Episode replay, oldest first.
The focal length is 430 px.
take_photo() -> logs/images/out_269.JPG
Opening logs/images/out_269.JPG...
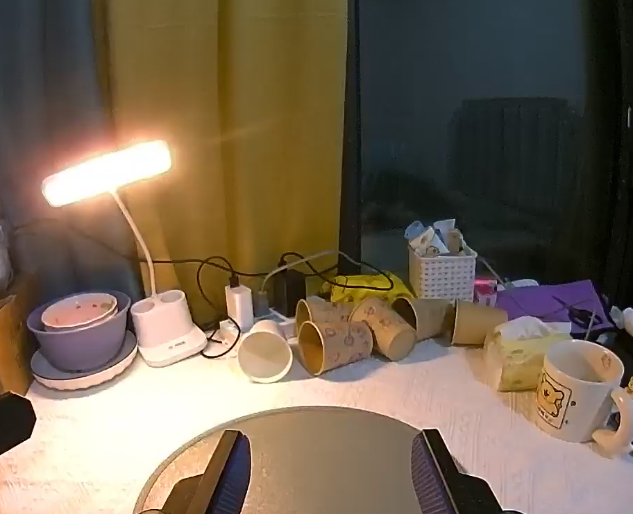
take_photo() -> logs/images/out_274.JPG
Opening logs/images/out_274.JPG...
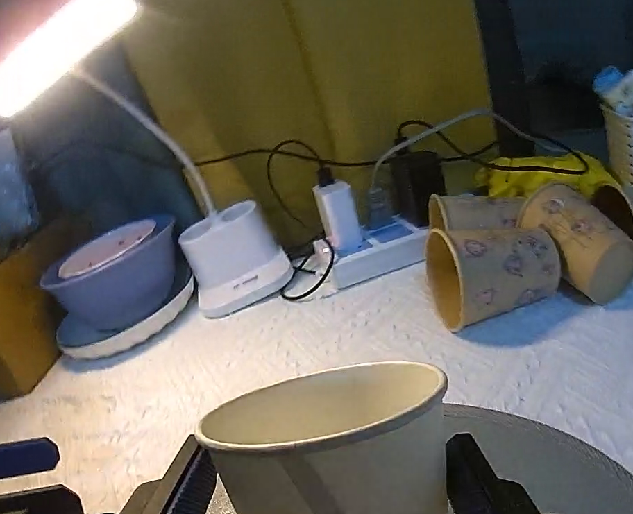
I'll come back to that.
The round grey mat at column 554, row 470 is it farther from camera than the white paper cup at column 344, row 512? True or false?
true
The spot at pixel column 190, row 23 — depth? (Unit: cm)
around 36.9 cm
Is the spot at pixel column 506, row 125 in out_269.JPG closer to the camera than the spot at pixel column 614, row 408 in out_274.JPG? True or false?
false
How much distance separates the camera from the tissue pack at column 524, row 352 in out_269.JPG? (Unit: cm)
around 47.7 cm
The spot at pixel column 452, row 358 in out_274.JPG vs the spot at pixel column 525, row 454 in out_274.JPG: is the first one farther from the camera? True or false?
true
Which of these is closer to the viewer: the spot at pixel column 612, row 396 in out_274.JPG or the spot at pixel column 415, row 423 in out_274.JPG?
the spot at pixel column 415, row 423 in out_274.JPG
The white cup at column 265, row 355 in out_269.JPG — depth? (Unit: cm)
around 54.5 cm
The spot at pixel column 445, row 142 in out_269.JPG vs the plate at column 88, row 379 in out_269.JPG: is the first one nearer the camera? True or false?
false
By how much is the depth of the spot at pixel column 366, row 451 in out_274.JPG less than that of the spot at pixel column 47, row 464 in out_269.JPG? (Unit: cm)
28.6 cm
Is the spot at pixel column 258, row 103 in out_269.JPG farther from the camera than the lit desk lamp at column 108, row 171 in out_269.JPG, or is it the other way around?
the spot at pixel column 258, row 103 in out_269.JPG
